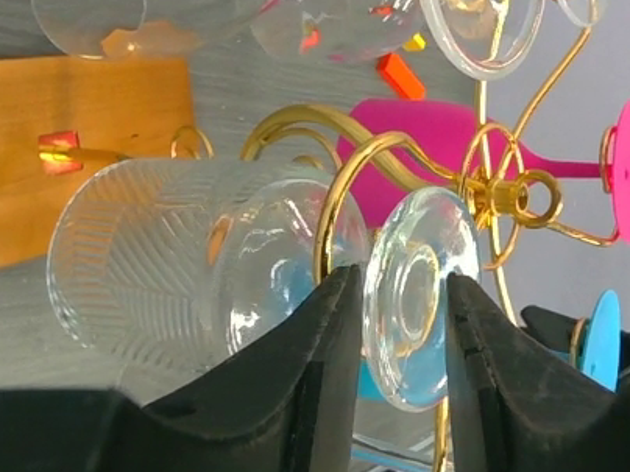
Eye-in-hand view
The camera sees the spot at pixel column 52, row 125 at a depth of 17.2 in.
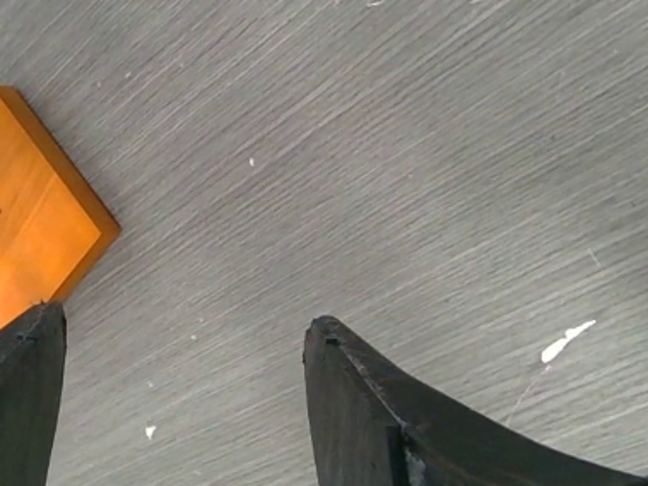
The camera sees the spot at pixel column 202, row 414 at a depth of 15.9 in.
